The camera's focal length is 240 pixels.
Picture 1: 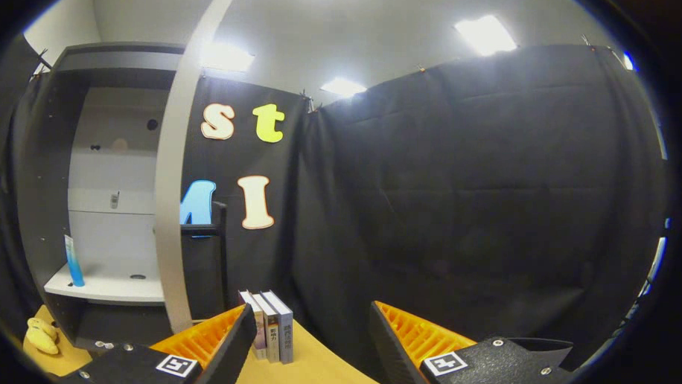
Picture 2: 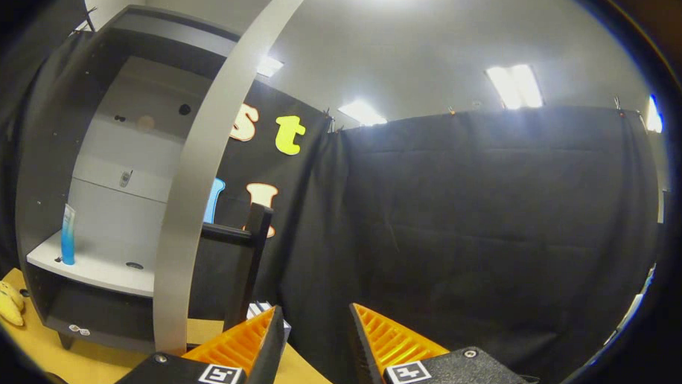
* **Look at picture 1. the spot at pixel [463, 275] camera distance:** 0.72 m
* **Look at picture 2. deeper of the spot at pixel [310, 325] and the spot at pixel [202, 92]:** the spot at pixel [310, 325]
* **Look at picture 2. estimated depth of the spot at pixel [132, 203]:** 0.48 m
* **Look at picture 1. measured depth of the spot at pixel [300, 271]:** 1.36 m
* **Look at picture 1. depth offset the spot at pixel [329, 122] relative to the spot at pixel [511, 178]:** 0.72 m
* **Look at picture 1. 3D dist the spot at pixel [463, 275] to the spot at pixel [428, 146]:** 0.55 m
